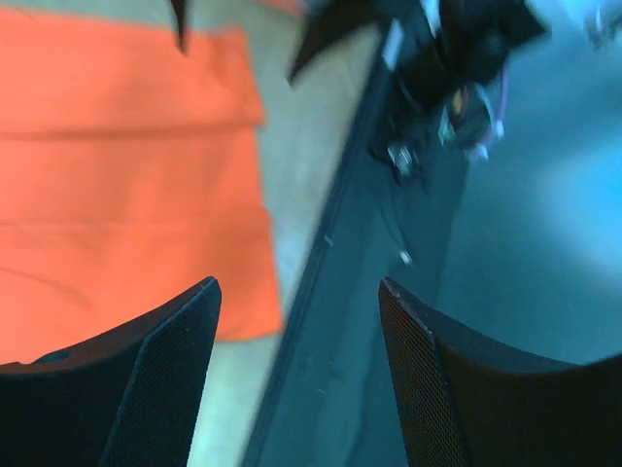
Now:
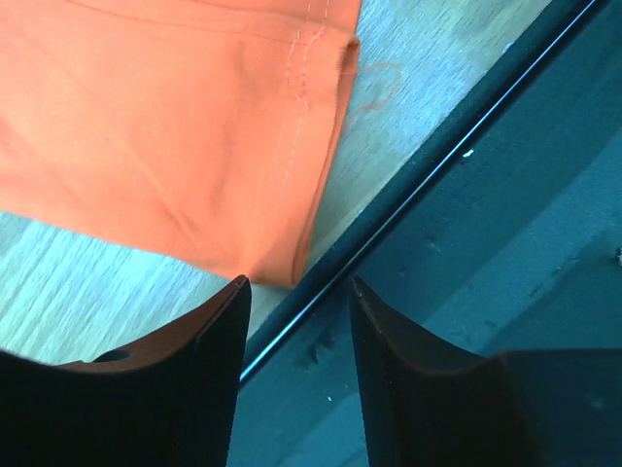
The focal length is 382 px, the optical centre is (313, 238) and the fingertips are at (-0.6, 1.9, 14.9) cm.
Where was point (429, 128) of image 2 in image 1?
[303, 242]
